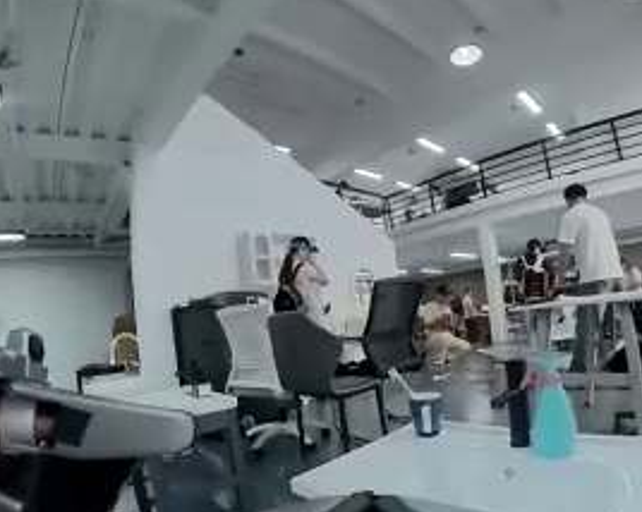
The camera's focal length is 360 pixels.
Question: Pick the farther one: the surface at 97,271 or the surface at 274,266.
Answer: The surface at 97,271.

Question: Say the depth of the surface at 612,403. In m, please.
Answer: 1.76 m.

Question: Which is farther out, the surface at 607,360 or the surface at 68,266?
Answer: The surface at 68,266.

Question: Give the depth of the surface at 156,305 relative to the camera. In m, please.
Answer: 2.82 m.

